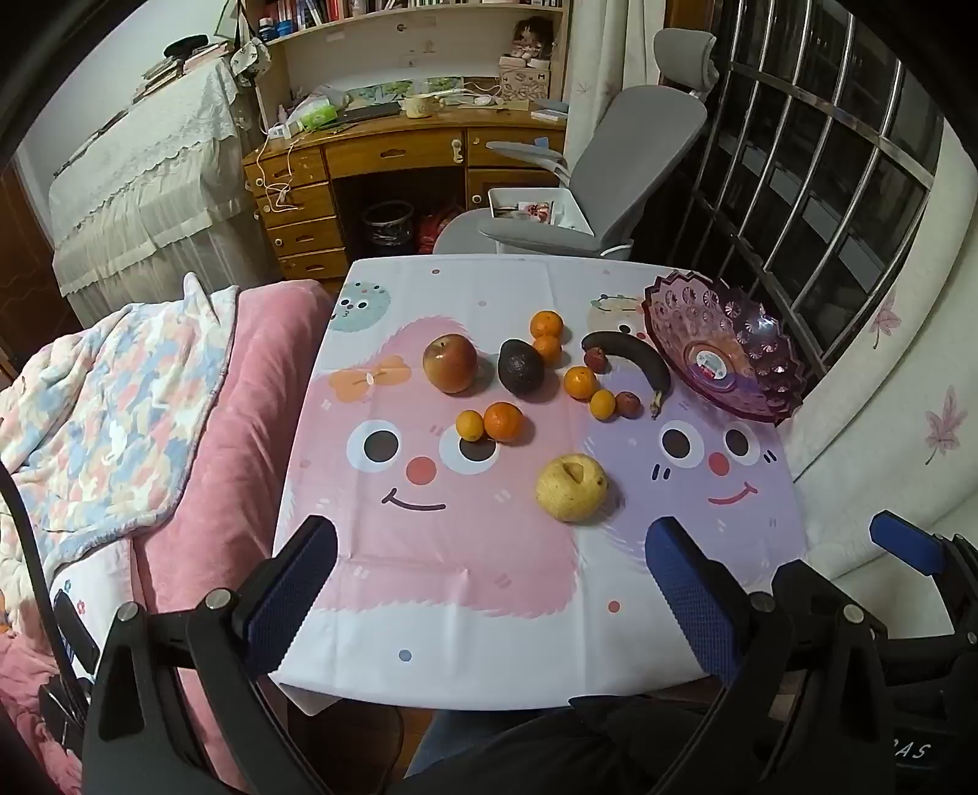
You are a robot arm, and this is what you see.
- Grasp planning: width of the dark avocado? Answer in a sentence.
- I'd say 5.6 cm.
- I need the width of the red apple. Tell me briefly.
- The red apple: about 6.4 cm.
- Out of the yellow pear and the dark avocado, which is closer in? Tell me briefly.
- The yellow pear, I think.
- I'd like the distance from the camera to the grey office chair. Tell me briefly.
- Depth: 71.0 cm.
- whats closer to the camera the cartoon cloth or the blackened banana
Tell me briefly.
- Going with the cartoon cloth.
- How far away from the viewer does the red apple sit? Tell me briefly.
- Close to 42.4 cm.
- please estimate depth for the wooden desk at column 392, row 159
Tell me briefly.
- Around 103.2 cm.
